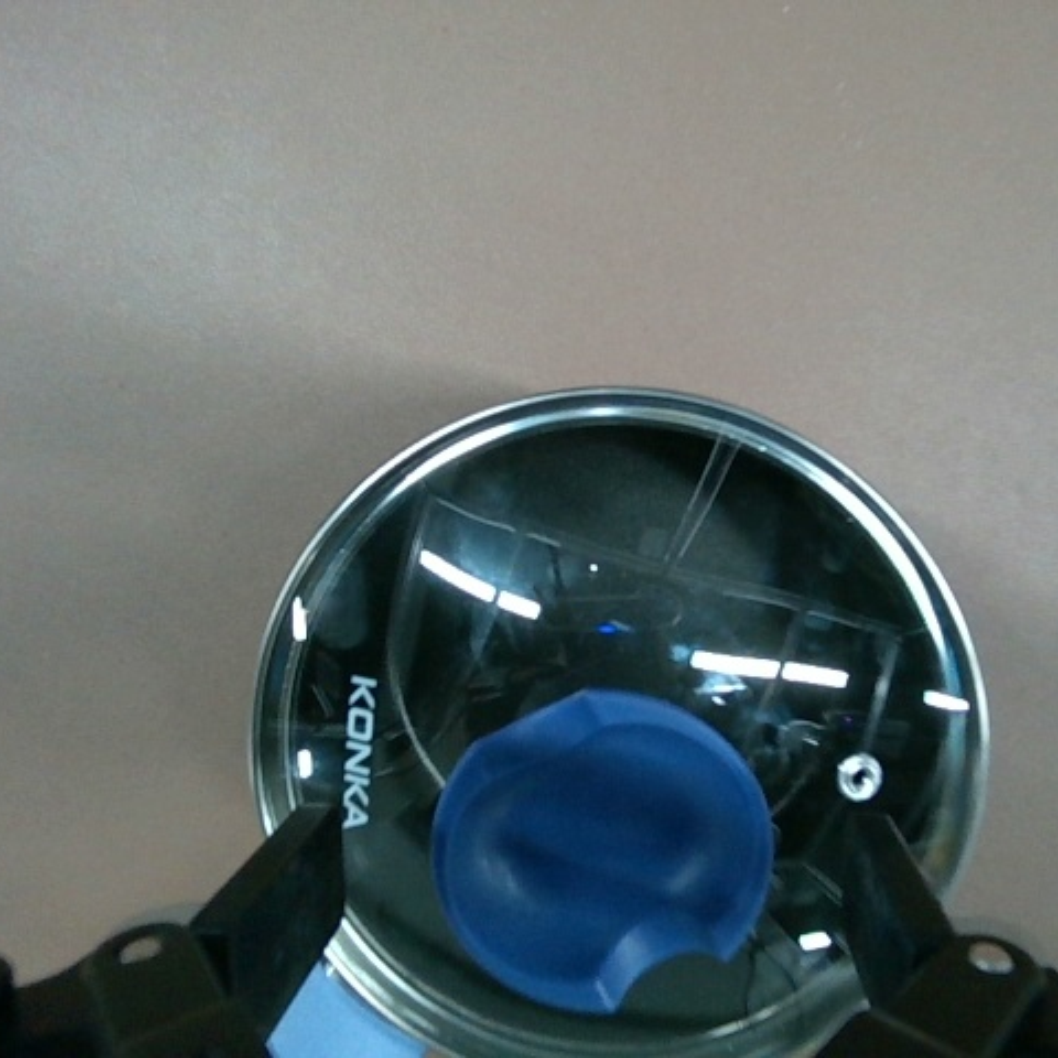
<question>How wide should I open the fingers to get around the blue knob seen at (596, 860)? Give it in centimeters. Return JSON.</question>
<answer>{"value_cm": 6.2}</answer>
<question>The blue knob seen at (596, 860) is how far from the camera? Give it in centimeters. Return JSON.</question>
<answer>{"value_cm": 15.7}</answer>
